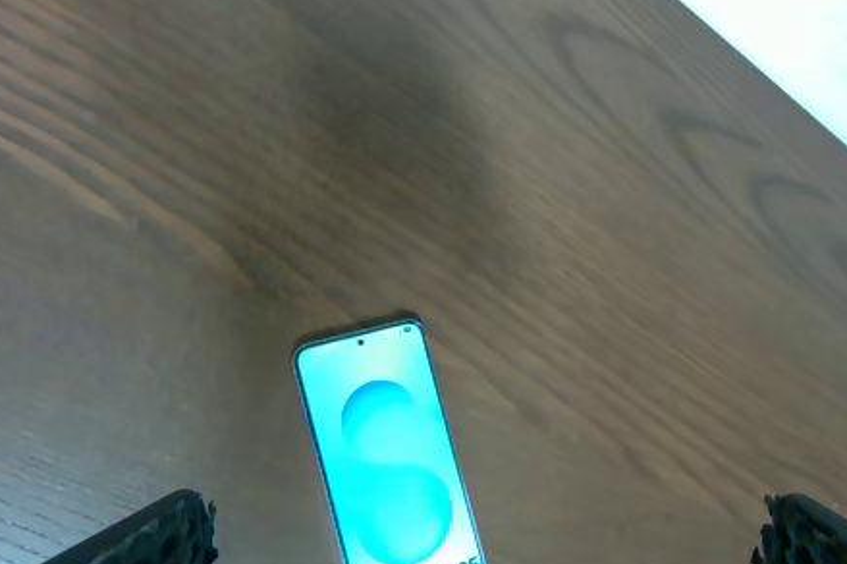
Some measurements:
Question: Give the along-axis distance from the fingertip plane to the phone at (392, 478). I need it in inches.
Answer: 6.9 in ahead.

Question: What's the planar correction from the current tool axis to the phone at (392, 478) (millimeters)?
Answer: Go 47 mm left and 143 mm down.

